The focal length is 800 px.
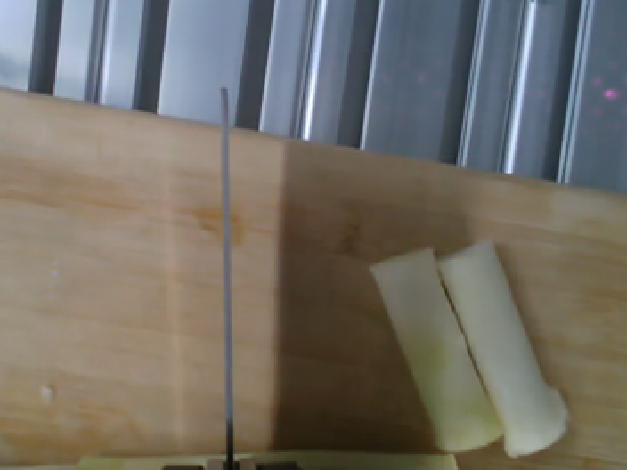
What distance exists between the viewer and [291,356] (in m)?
0.30

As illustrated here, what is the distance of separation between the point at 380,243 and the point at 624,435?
4.55 inches

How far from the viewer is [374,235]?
29.8cm

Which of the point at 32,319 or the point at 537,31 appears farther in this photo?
the point at 537,31

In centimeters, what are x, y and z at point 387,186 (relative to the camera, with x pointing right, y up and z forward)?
(2.7, 1.8, 29.9)

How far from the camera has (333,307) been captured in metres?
0.30

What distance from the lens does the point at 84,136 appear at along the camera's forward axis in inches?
11.29

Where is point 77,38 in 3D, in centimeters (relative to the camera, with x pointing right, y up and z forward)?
(-8.8, 7.4, 29.7)

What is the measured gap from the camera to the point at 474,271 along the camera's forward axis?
29.4 centimetres

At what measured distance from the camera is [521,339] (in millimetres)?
294

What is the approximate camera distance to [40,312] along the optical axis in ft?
0.94

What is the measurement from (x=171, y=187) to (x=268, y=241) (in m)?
0.04

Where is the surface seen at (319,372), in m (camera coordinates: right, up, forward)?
(0.002, -0.051, 0.298)

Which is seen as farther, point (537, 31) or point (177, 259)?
point (537, 31)

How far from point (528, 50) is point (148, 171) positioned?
15.0 cm

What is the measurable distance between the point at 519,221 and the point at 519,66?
0.06 meters

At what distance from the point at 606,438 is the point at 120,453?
0.591ft

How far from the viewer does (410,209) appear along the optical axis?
0.982 ft

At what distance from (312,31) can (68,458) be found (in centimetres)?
18.3

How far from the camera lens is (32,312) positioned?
286mm
